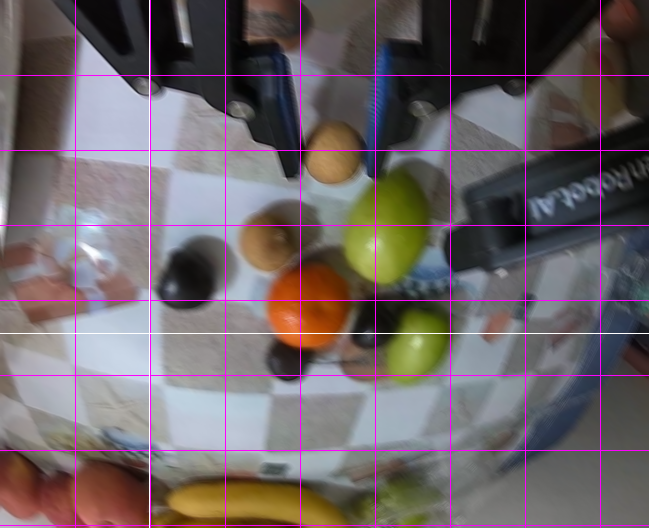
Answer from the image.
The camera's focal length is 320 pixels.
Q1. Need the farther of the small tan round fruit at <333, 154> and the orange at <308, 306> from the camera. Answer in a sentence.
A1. From the camera's viewpoint, the farther of the small tan round fruit at <333, 154> and the orange at <308, 306> is the orange.

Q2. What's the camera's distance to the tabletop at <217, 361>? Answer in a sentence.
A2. From the lens, the tabletop at <217, 361> is about 16.6 cm away.

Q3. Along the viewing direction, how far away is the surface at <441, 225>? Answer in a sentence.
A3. The picture puts the surface at <441, 225> at a depth of 17.3 cm.

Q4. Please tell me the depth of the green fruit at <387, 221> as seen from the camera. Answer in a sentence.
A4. The estimated depth of the green fruit at <387, 221> from the camera is 12.9 cm.

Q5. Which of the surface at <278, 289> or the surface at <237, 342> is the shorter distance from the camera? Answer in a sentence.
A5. Between the surface at <237, 342> and the surface at <278, 289>, the nearer to the camera turns out to be the surface at <278, 289>.

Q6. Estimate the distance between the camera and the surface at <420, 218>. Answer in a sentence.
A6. By my estimate, the surface at <420, 218> is 13.3 cm from the camera.

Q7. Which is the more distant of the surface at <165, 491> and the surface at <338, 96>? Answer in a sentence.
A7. Out of the surface at <165, 491> and the surface at <338, 96>, the one further from the camera is the surface at <165, 491>.

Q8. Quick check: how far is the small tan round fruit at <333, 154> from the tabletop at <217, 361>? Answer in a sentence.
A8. In the real scene, the small tan round fruit at <333, 154> and the tabletop at <217, 361> are separated by 12.7 cm, point to point.

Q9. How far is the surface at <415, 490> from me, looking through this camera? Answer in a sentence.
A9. Measured from the camera, the surface at <415, 490> is 24.8 cm away.

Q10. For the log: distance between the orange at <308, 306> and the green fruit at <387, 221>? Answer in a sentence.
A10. As the crow flies, the orange at <308, 306> to the green fruit at <387, 221> is 4.9 cm.

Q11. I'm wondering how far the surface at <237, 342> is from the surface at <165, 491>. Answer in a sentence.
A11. The estimated distance from the surface at <237, 342> to the surface at <165, 491> is 20.0 cm.

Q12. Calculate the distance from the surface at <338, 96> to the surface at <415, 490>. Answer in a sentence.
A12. A straight line from the surface at <338, 96> to the surface at <415, 490> would be 33.7 cm long.

